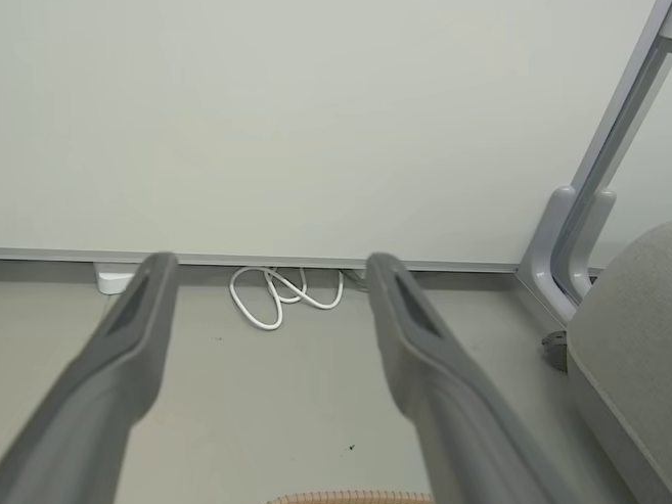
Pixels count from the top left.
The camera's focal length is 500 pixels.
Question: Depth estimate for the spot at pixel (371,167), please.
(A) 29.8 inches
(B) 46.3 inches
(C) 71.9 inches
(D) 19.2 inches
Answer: A

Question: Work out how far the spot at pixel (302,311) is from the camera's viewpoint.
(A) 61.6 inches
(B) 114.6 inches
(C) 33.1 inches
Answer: C

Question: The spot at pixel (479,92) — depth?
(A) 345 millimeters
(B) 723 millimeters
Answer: B

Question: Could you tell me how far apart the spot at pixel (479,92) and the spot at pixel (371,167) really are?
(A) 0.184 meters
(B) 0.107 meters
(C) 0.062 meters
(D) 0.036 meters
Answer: A

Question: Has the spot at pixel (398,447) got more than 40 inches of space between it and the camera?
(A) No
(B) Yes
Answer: A

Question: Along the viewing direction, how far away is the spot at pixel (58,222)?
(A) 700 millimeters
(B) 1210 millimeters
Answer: A

